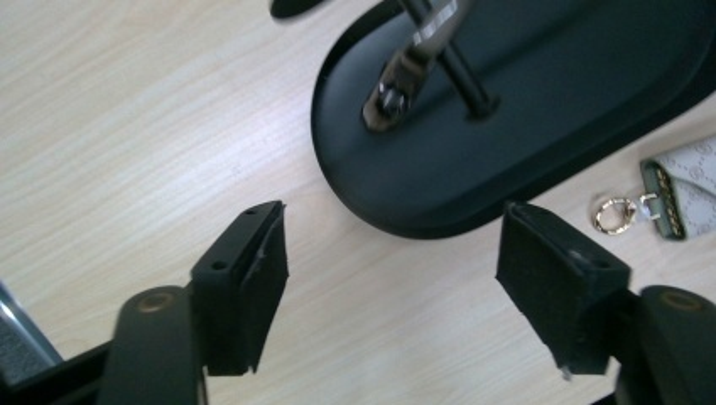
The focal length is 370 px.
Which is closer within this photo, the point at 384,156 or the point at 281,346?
the point at 384,156

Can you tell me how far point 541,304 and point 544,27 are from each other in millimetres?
231

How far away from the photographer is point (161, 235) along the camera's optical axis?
0.861 ft

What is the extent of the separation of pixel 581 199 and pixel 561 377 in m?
0.142

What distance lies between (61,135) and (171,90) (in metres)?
0.083

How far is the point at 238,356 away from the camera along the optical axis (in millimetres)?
73

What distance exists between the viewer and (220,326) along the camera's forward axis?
71 mm

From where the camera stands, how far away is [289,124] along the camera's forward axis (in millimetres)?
254

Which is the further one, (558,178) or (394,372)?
(394,372)

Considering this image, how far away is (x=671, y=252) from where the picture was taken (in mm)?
274

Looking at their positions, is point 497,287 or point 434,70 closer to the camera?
point 434,70

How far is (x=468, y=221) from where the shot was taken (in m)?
0.265

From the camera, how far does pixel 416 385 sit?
0.286 meters

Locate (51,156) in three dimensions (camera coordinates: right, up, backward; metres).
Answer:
(-0.213, 0.032, -0.252)

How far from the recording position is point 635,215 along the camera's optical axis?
0.261 m

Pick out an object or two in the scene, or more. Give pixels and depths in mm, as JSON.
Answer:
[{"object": "tray", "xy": [438, 181], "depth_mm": 261}]

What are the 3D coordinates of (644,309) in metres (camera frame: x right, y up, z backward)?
(0.050, -0.019, -0.063)

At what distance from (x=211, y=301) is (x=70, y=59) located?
0.874 feet
